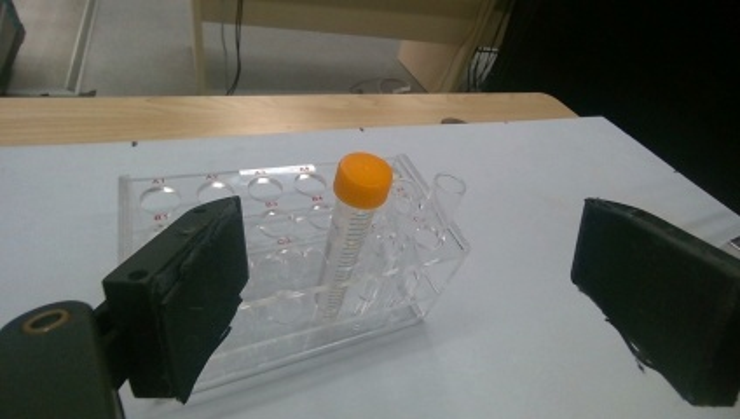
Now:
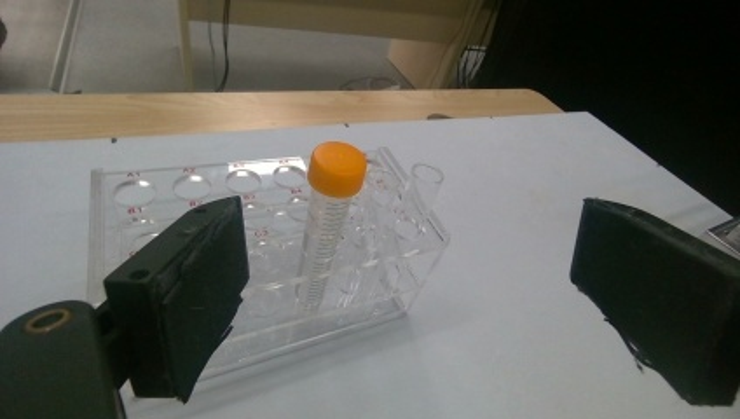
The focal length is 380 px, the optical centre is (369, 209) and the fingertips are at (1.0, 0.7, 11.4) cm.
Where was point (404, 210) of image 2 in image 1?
[424, 219]
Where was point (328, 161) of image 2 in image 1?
[355, 172]
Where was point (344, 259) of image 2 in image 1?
[364, 267]
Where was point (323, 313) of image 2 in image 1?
[342, 320]
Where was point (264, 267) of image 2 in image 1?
[284, 274]
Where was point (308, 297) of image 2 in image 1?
[327, 304]
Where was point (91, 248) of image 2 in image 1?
[120, 253]
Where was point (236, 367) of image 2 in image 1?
[254, 372]
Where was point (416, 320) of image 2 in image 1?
[433, 327]
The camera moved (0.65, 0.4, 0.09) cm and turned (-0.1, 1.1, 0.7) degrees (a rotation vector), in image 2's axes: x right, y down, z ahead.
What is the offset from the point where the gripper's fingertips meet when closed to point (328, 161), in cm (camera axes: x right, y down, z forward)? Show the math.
Match in image 1: (355, 172)
Lens distortion: small
Corrected for the turn = (355, 172) rotated by (0.1, -1.1, -0.7) degrees = (347, 172)
Disparity in x = 347 - 328 = 19 px
Pixels from centre = 347 - 369 = -22 px
Depth = (focal length * move right - pixels from centre * move ahead) / disparity = (380 * 0.65 - (-22) * 0.09) / 19 = (247 - (-1.98)) / 19 = 248.98 / 19 = 13.1 cm
Right of the camera = (x - centre x) * depth / focal length = (328 - 369) * 13.1 / 380 = -1.4 cm
Down from the camera = (y - centre y) * depth / focal length = (161 - 209) * 13.1 / 380 = -1.7 cm
Offset = (right, down, depth) - fingertips = (-1.4, -1.7, 13.1) - (1.0, 0.7, 11.4) = (-2.4, -2.4, 1.7) cm
Between the fingers? no
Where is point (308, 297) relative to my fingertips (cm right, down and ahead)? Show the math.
Match in image 1: (327, 304)
Lens distortion: small
Corrected for the turn = (327, 304) rotated by (0.1, -1.1, -0.7) degrees = (321, 304)
Disparity in x = 321 - 308 = 13 px
Pixels from centre = 321 - 369 = -48 px
Depth = (focal length * move right - pixels from centre * move ahead) / disparity = (380 * 0.65 - (-48) * 0.09) / 13 = (247 - (-4.32)) / 13 = 251.32 / 13 = 19.3 cm
Right of the camera = (x - centre x) * depth / focal length = (308 - 369) * 19.3 / 380 = -3.1 cm
Down from the camera = (y - centre y) * depth / focal length = (297 - 209) * 19.3 / 380 = 4.5 cm
Offset = (right, down, depth) - fingertips = (-3.1, 4.5, 19.3) - (1.0, 0.7, 11.4) = (-4.1, 3.8, 7.9) cm
Between the fingers? no
